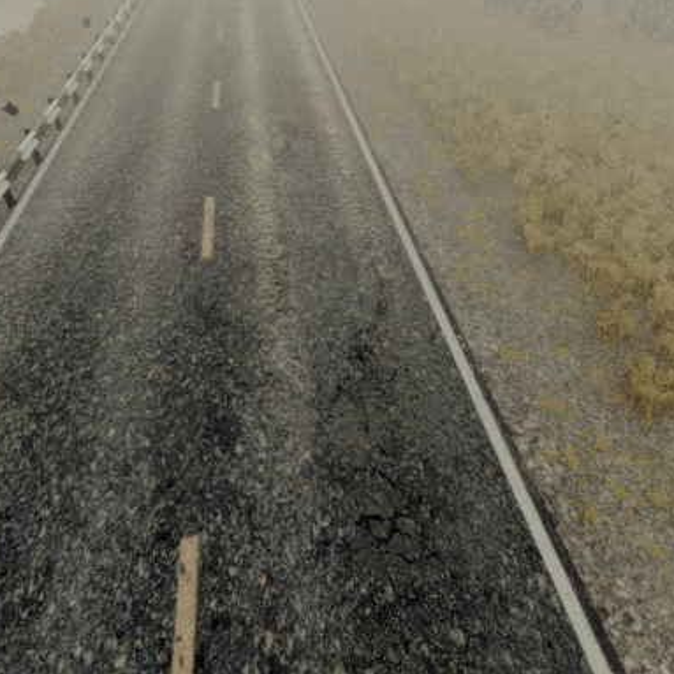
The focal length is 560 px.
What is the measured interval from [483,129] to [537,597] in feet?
41.8

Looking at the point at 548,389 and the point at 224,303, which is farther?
the point at 224,303

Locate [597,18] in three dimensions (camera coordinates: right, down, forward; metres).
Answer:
(12.46, -15.27, 24.40)

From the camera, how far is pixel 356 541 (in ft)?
20.1

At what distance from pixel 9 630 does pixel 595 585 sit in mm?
5599

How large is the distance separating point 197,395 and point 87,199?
6.27 m

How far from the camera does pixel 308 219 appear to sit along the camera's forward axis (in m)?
11.0

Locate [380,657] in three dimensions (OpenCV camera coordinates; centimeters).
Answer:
(43, 283, 533)

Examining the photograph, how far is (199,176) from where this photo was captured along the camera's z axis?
40.4ft

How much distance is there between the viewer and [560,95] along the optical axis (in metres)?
16.8

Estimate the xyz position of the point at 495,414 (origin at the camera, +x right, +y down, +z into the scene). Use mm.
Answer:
(2129, 1008, 7443)

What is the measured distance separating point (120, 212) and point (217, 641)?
8378 millimetres

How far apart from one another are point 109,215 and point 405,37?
16.4 meters

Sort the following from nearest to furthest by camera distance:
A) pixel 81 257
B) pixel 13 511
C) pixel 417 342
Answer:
pixel 13 511, pixel 417 342, pixel 81 257

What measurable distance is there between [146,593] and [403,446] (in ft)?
10.0

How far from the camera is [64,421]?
7.49 m

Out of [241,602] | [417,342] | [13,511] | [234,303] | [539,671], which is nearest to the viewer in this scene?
[539,671]

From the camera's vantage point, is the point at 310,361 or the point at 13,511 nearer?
the point at 13,511

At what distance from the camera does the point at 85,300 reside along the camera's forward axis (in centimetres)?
929

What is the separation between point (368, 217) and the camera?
36.5 feet

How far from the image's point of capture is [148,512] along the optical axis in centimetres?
648

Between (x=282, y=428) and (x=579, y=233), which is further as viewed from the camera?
(x=579, y=233)

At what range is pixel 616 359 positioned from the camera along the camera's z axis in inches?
325
